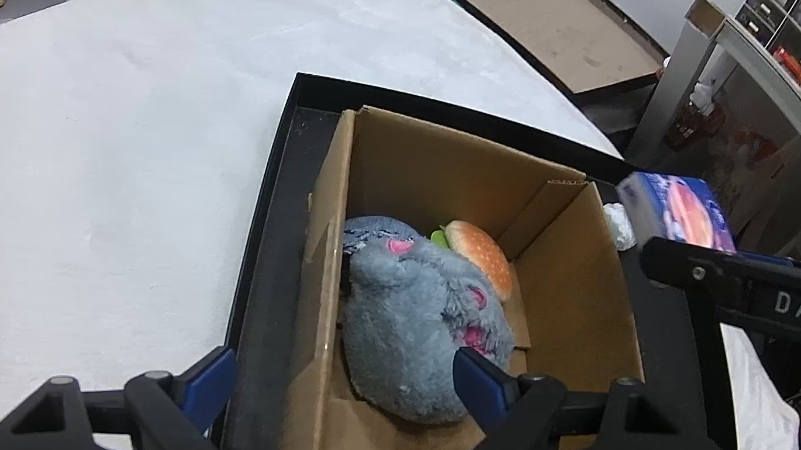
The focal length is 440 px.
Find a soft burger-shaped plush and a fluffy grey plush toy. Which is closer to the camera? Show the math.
Soft burger-shaped plush: pixel (469, 241), depth ≈ 24.2 cm
Fluffy grey plush toy: pixel (417, 302), depth ≈ 18.0 cm
Compare the depths: 18.0 < 24.2
Closer: fluffy grey plush toy
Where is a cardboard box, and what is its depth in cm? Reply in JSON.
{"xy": [417, 172], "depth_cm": 22.8}
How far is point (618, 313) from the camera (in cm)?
18.1
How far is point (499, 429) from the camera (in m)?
0.072
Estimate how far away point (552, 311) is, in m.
0.233
